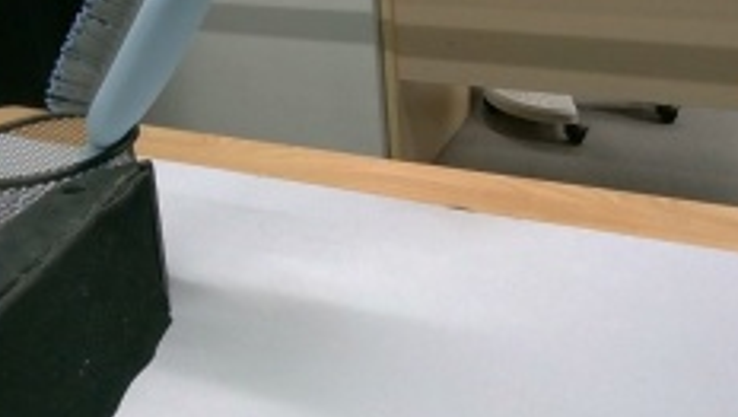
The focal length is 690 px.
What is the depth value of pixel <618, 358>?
0.327 m.
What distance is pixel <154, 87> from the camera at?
0.325 m.
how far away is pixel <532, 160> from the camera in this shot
1.896 m.
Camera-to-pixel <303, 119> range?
1.726 m.
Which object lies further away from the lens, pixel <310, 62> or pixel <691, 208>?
Pixel <310, 62>.
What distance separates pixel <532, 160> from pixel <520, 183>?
1.406 m.
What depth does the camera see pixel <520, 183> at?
0.536 m.
